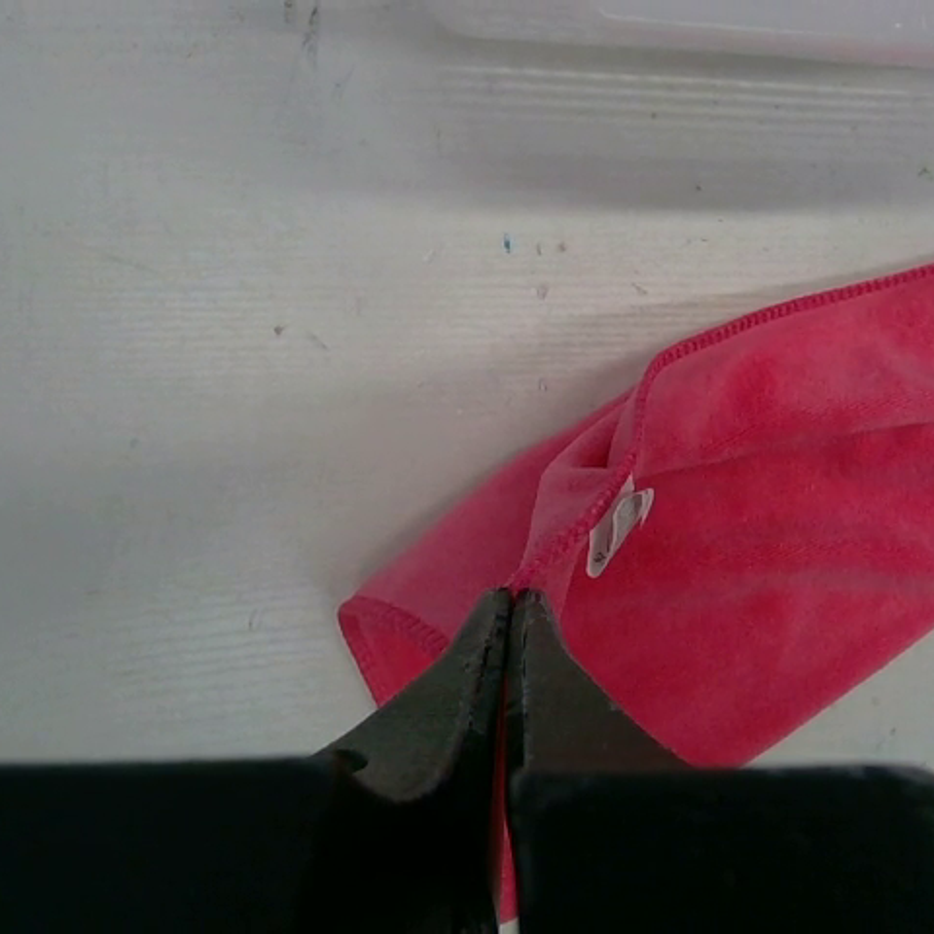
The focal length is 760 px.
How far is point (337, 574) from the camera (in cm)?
24.6
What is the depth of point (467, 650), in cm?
10.8
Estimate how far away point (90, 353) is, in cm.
22.5
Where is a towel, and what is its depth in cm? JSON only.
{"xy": [847, 466], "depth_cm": 26.7}
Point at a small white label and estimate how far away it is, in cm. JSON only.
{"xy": [631, 506], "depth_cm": 22.9}
